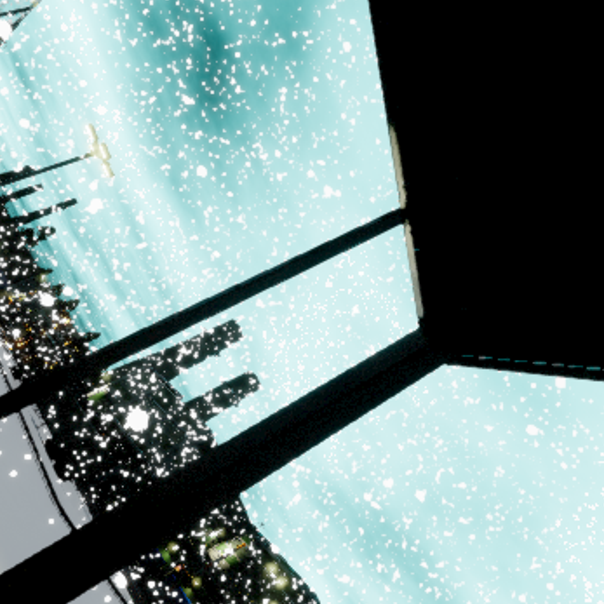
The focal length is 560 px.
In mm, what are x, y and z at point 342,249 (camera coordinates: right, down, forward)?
(561, -630, 7860)

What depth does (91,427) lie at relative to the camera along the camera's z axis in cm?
4081

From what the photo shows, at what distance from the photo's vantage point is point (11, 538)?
14.2 metres

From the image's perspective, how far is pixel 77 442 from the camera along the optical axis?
39.2 m

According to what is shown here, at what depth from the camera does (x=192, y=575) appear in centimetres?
3189

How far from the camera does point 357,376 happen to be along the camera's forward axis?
404 cm

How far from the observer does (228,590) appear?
61.2 metres

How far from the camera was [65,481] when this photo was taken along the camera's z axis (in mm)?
39858

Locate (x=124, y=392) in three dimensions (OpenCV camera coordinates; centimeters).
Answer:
(-2534, 1361, 7941)

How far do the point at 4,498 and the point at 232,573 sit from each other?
180 ft

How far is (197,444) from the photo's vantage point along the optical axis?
210 feet

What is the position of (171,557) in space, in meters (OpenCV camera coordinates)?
(-14.50, 28.64, 58.22)

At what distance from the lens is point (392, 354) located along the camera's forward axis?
4213 mm
